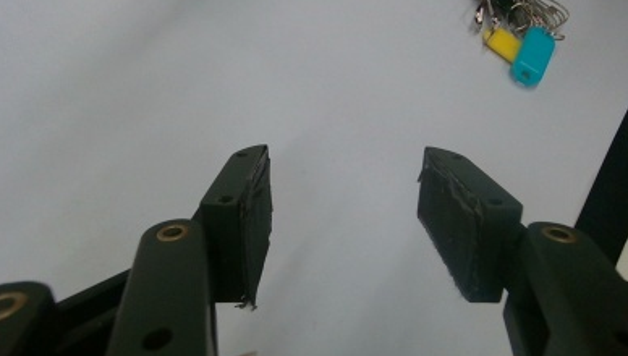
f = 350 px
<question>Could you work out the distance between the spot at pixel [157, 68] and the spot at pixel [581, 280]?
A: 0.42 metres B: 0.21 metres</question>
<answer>B</answer>
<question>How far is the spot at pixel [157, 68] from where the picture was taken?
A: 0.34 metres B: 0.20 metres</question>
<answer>B</answer>
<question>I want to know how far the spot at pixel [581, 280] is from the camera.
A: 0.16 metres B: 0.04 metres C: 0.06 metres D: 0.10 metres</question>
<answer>C</answer>
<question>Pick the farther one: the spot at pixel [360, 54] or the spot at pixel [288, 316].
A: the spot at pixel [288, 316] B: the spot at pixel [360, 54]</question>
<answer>B</answer>
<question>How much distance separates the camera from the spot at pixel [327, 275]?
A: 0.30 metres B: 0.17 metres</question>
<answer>B</answer>
